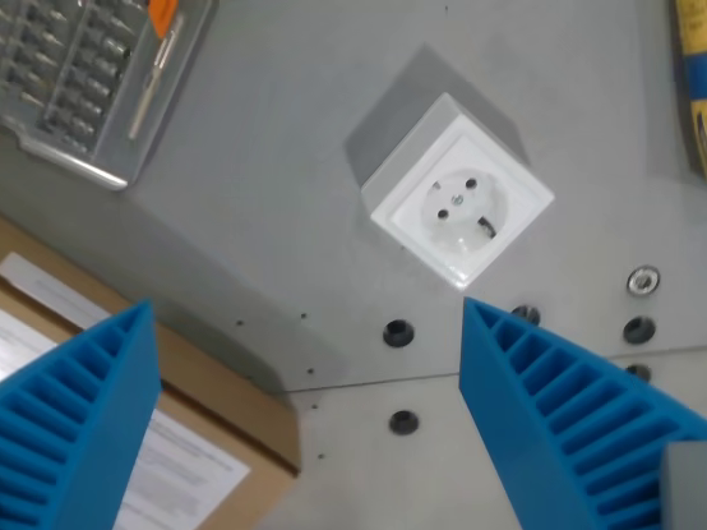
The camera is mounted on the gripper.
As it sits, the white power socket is 4.8cm tall.
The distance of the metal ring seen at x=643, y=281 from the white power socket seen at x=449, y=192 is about 13.7cm.
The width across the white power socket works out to 7.3cm.
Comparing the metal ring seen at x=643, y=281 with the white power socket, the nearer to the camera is the white power socket.
